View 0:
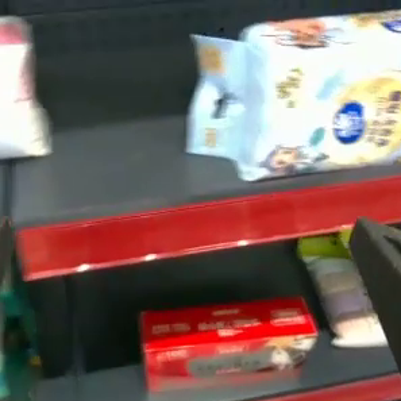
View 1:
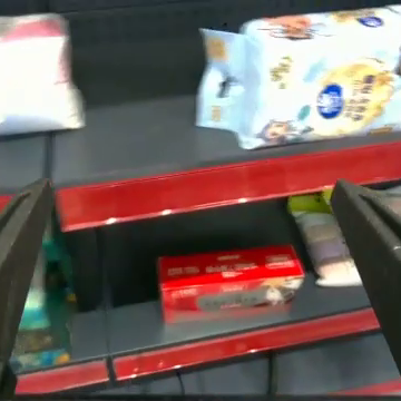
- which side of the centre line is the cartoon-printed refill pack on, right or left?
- Right.
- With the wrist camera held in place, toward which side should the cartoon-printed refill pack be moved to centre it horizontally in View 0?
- Left.
